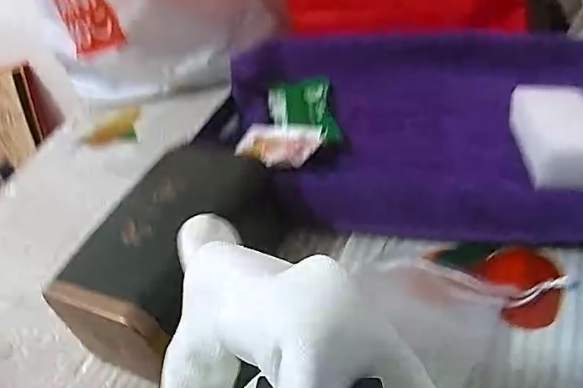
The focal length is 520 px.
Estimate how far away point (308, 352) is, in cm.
10.1
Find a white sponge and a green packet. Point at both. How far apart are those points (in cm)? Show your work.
White sponge: at (567, 143), depth ~ 26.2 cm
Green packet: at (296, 101), depth ~ 41.0 cm
Offset in the image plane ~ 17.1 cm
Depth offset = 41.0 - 26.2 = 14.8 cm
Total distance = sqrt(offset in the image plane**2 + depth offset**2) = sqrt(17.1**2 + 14.8**2) = 22.6 cm
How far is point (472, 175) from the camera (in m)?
0.312
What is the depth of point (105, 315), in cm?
21.8
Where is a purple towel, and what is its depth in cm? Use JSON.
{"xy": [426, 161], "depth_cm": 33.1}
